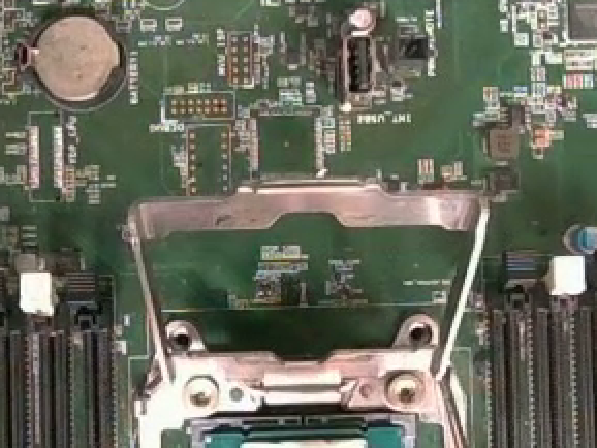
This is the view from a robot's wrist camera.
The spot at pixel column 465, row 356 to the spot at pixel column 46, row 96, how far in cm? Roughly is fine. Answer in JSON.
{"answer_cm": 12}
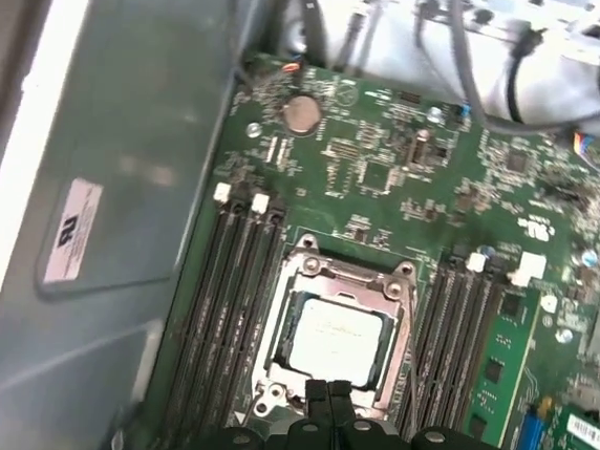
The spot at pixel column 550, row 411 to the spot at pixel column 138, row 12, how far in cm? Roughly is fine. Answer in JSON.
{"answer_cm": 25}
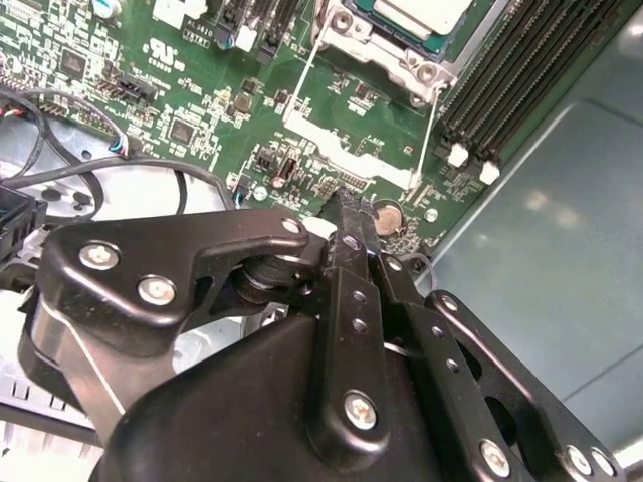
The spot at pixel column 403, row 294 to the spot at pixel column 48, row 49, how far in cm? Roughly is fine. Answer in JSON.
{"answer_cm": 20}
